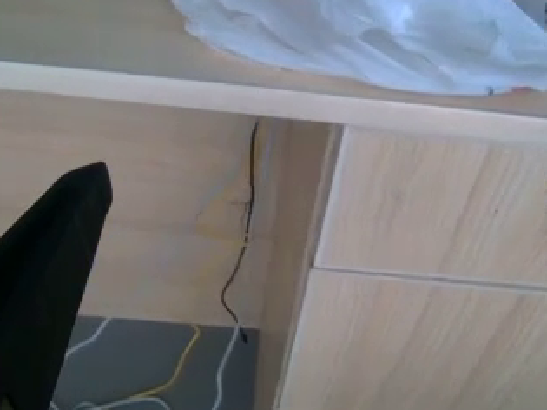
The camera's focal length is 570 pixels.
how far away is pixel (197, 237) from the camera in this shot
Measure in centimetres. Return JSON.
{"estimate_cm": 107.7}

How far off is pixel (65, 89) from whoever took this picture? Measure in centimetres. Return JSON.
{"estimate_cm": 32.7}

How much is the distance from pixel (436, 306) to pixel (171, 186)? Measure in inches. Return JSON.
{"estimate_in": 24.8}

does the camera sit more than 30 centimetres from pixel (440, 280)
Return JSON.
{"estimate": true}

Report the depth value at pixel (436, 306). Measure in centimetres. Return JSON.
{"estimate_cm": 45.6}

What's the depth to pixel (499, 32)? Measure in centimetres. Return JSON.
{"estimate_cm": 24.8}

